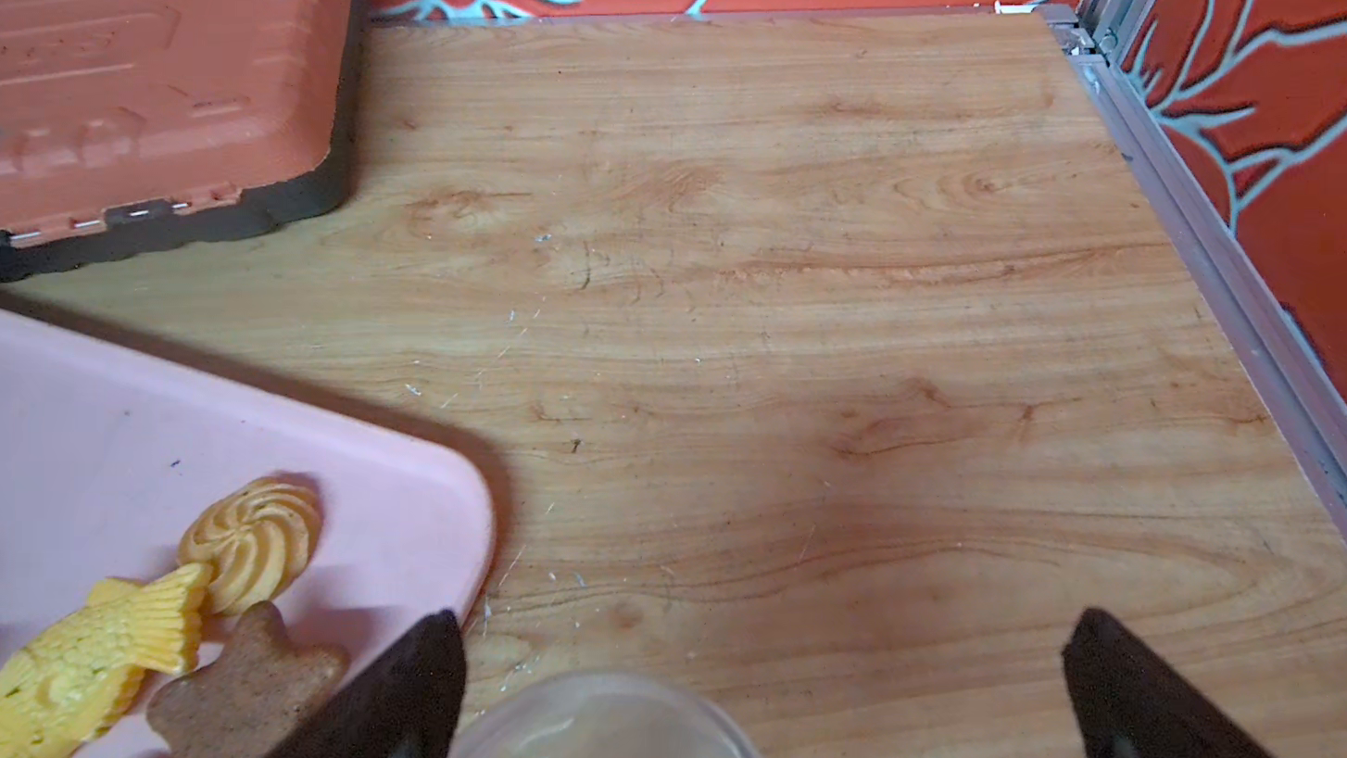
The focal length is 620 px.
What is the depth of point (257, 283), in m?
0.283
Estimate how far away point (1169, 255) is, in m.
0.304
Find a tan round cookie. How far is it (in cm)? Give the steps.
Pixel: (251, 535)
Endpoints: (229, 496), (282, 589)
Apparent span = √((282 − 229)² + (589 − 496)²) = 107 px
Physical span ≈ 3.6 cm
Distance from the camera = focal length × physical span / apparent span = 620 × 3.6 / 107 = 20.9 cm
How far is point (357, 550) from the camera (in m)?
0.214
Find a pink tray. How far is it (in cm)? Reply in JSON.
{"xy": [72, 447], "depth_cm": 23.3}
